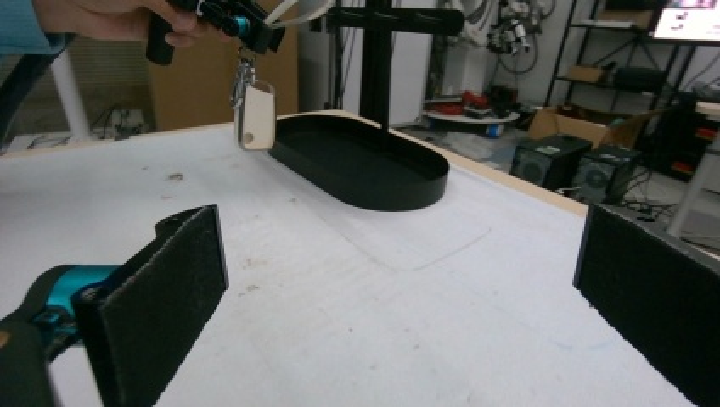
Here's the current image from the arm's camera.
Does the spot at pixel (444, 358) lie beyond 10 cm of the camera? yes
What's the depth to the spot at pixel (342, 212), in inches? 15.3 in
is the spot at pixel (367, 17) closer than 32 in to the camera yes
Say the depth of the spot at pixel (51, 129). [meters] 2.194 m
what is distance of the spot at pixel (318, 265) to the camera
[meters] 0.308 m
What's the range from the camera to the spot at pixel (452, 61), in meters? 3.010 m
